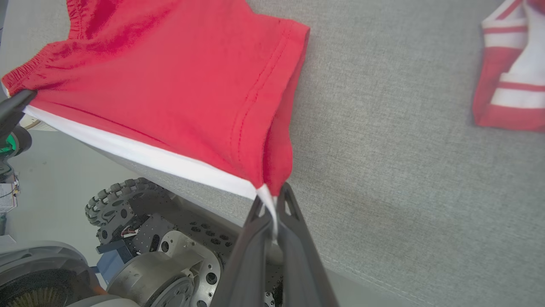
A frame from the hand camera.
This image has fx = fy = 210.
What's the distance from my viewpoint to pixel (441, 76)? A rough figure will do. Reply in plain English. The distance from the camera to pixel (441, 76) is 126 mm.
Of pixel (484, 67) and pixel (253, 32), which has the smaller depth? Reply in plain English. Of the two, pixel (484, 67) and pixel (253, 32), the one nearest the camera is pixel (484, 67).
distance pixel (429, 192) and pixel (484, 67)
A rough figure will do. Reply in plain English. The distance separating pixel (429, 192) and pixel (484, 67) is roughly 82 mm.
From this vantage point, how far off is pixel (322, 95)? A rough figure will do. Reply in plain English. The camera sees pixel (322, 95) at a depth of 148 mm.
